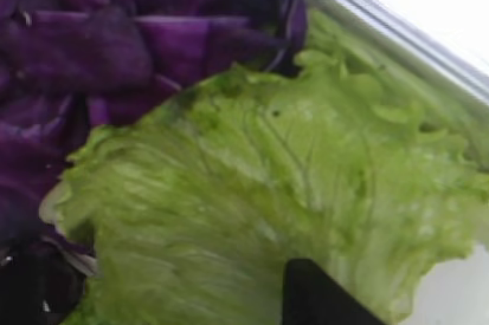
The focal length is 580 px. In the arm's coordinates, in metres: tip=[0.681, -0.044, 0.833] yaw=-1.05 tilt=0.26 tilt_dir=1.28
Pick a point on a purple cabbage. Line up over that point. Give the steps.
Purple cabbage: pixel (25, 13)
Where the gripper would land: (172, 238)
Offset right in the picture ≈ -0.037 m
Offset up in the picture ≈ 0.052 m
Picture right, in the arm's axes = (cos(yaw), sin(yaw)) = (cos(-1.05), sin(-1.05)) = (0.498, -0.867)
Picture up, in the arm's axes = (-sin(yaw), cos(yaw)) = (0.867, 0.498)
Move = offset right · picture right + offset up · picture up = -0.037 · (0.498, -0.867) + 0.052 · (0.867, 0.498) = (0.027, 0.058) m
Goal = tip + move = (0.681, -0.044) + (0.027, 0.058) = (0.708, 0.014) m
Distance to move = √(0.027² + 0.058²) = 0.064 m
Lined up before the move (within 0.02 m)? 0.064 ≥ 0.02, so no
